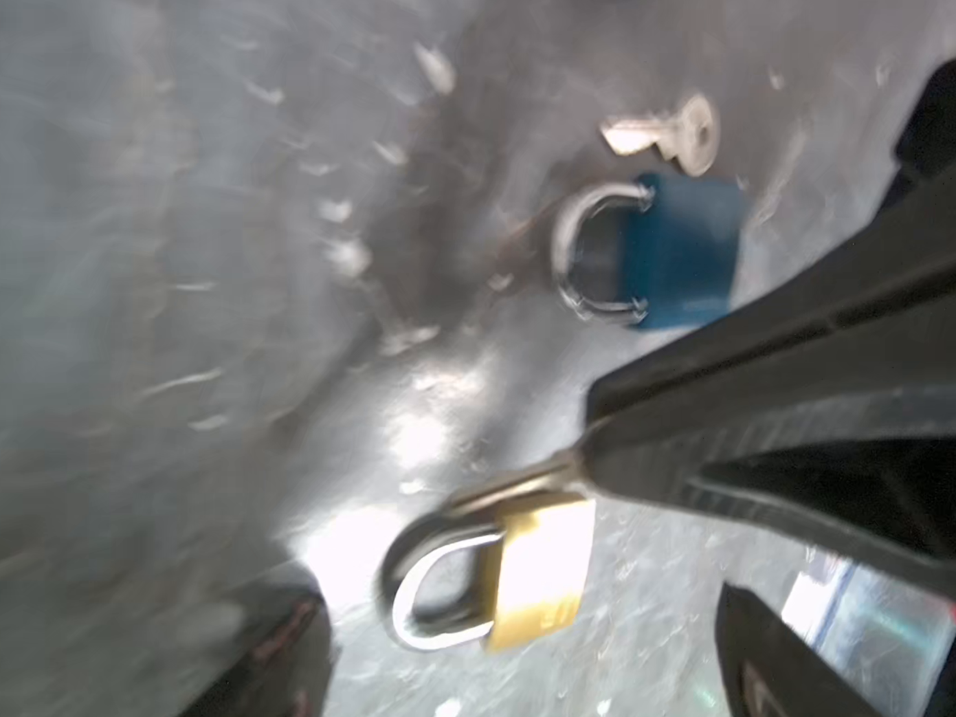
To crop this photo so the lock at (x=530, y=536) is cut out but the blue padlock stays in, which side should be trimmed: left or right? Left.
Would it be false to say the small key at (x=686, y=132) is to the right of the lock from the camera's view? No.
Compared with the lock, does the blue padlock have more room between it and the photo's top edge? No.
Rotate this image 180 degrees: would the blue padlock then appear lower than the lock? Yes.
